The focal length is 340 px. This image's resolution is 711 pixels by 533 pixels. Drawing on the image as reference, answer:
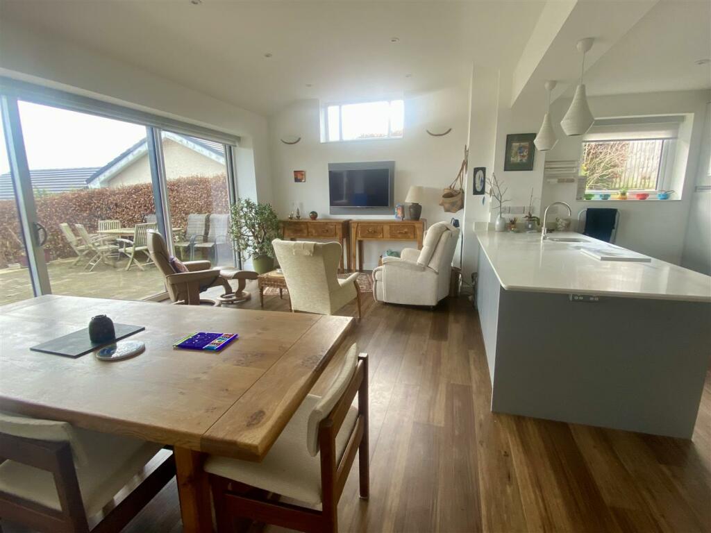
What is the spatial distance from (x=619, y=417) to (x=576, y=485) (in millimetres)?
546

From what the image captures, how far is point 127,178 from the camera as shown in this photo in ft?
11.9

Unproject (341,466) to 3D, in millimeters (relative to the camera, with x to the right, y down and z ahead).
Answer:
(-45, 626, 1057)

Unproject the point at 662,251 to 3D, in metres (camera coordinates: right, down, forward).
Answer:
(3.96, -0.19, 4.34)

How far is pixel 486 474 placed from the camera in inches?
60.3

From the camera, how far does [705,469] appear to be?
1.54 metres

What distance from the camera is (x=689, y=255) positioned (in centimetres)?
416

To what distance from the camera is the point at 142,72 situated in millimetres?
3363

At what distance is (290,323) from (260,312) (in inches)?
8.6

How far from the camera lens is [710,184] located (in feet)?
12.6

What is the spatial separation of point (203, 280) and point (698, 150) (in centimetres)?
580

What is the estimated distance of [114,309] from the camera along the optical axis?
64.2 inches

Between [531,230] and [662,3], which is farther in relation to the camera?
[531,230]

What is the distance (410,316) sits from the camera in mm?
3547

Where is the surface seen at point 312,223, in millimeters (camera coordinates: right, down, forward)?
(-677, -677, 5344)

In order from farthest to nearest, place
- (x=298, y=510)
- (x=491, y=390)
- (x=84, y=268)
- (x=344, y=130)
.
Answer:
(x=344, y=130), (x=84, y=268), (x=491, y=390), (x=298, y=510)

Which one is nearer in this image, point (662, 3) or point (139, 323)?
point (139, 323)

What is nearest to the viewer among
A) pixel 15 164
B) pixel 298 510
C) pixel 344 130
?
pixel 298 510

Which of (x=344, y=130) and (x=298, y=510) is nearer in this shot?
(x=298, y=510)

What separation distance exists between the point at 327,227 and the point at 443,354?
313cm

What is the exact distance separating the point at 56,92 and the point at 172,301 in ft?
6.56

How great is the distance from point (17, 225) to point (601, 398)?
166 inches

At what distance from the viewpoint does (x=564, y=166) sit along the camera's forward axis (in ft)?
13.6
